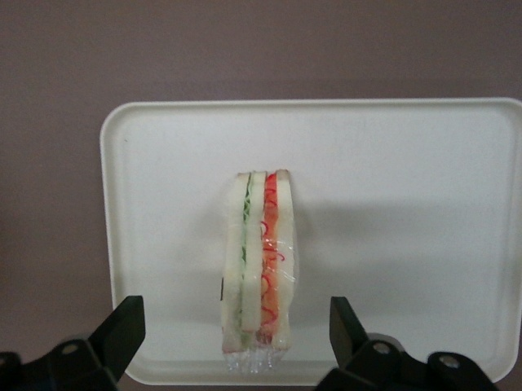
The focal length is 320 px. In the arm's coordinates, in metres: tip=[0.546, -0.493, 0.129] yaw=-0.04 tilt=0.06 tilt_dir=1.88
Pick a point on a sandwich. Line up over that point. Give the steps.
Sandwich: at (258, 269)
Going straight down, the gripper lands at: (245, 272)
Gap right in the image ≈ 0.009 m
Gap up in the image ≈ 0.000 m
Image right, in the arm's axes = (cos(yaw), sin(yaw)) = (cos(-0.04), sin(-0.04)) = (0.999, -0.040)
Image up, in the arm's axes = (-sin(yaw), cos(yaw)) = (0.040, 0.999)
Move = gap right × image right + gap up × image up = 0.009 × (0.999, -0.040) + 0.000 × (0.040, 0.999) = (0.009, 0.000) m
Goal = tip + move = (0.546, -0.493) + (0.009, 0.000) = (0.555, -0.493) m
Length of the move = √(0.009² + 0.000²) = 0.009 m
Lined up to begin with (within 0.02 m)? 0.009 < 0.02, so yes
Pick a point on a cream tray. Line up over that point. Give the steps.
Cream tray: at (391, 212)
Going straight down, the gripper lands at: (245, 272)
Gap right in the image ≈ 0.126 m
Gap up in the image ≈ 0.027 m
Image right, in the arm's axes = (cos(yaw), sin(yaw)) = (cos(-0.04), sin(-0.04)) = (0.999, -0.040)
Image up, in the arm's axes = (-sin(yaw), cos(yaw)) = (0.040, 0.999)
Move = gap right × image right + gap up × image up = 0.126 × (0.999, -0.040) + 0.027 × (0.040, 0.999) = (0.127, 0.022) m
Goal = tip + move = (0.546, -0.493) + (0.127, 0.022) = (0.673, -0.471) m
Length of the move = √(0.127² + 0.022²) = 0.129 m
Lined up to begin with (within 0.02 m)? 0.129 ≥ 0.02, so no
